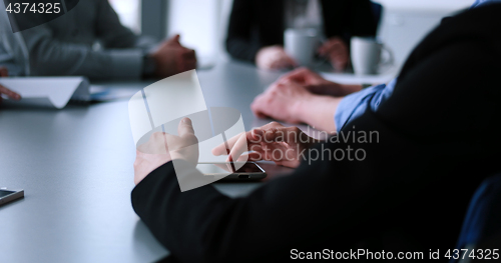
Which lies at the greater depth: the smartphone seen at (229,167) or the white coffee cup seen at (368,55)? The white coffee cup.
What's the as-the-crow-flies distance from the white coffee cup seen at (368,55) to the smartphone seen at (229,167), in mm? 1149 millimetres.
